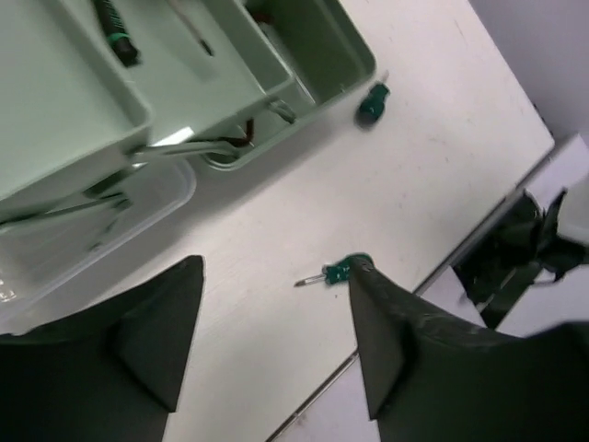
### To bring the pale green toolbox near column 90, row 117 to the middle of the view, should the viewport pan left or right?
left

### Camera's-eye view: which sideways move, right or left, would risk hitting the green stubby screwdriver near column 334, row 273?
right

